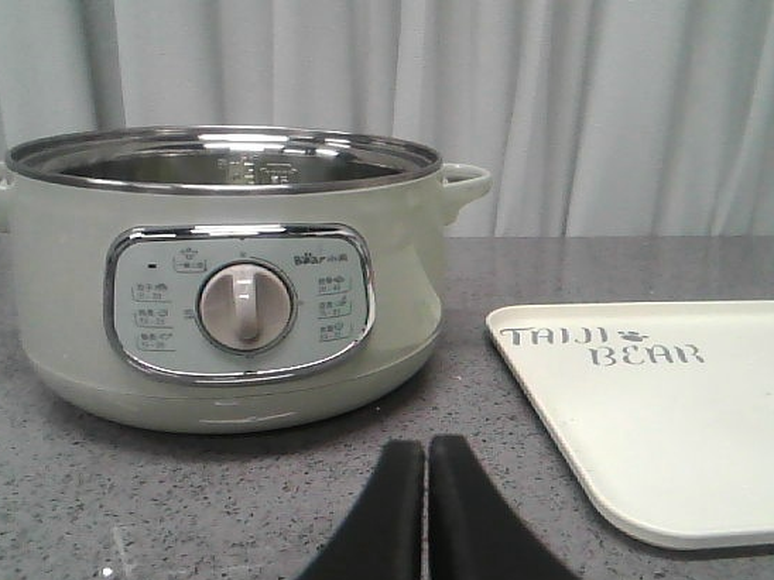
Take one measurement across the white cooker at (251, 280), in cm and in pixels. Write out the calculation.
True span ≈ 22.1 cm
Edges: (14, 280), (441, 280)
Apparent span = 441 - 14 = 427 px
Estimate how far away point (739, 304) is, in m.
0.556
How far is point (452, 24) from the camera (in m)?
0.726
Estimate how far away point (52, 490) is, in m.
0.321
